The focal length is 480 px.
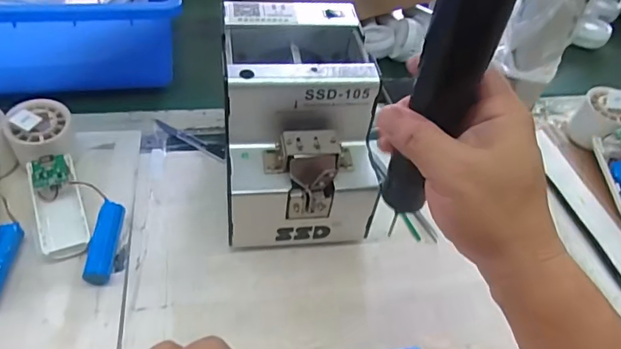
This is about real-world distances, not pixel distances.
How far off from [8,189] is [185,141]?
173mm

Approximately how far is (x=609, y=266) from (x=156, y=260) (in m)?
0.41

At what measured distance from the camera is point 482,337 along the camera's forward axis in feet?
1.28

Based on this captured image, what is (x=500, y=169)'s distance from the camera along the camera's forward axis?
0.27 metres

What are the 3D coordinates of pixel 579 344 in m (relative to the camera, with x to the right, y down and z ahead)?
(0.142, 0.090, 0.257)

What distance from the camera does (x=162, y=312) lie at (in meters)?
0.38

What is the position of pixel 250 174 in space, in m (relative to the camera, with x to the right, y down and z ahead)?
(-0.048, 0.000, 0.383)

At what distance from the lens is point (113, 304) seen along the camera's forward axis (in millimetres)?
380

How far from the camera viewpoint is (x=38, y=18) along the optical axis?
0.47 metres

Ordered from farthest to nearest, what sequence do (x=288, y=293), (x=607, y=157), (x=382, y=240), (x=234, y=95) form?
(x=607, y=157), (x=382, y=240), (x=288, y=293), (x=234, y=95)

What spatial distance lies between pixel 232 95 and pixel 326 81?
74 mm

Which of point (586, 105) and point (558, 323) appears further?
point (586, 105)

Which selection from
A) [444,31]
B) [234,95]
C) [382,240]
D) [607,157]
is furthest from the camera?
[607,157]

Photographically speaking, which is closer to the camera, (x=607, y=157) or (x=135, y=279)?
(x=135, y=279)

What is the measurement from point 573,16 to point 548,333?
37.5cm

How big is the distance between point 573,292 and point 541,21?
34.9cm

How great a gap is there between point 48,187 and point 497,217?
0.38 meters

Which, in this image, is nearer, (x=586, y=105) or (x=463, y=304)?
(x=463, y=304)

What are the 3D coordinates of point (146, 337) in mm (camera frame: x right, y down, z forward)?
(-126, 126, 365)

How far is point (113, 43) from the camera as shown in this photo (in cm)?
51.0

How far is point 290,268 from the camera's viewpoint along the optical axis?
1.388 feet

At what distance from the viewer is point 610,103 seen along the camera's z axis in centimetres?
54.0

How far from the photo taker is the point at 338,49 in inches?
17.77
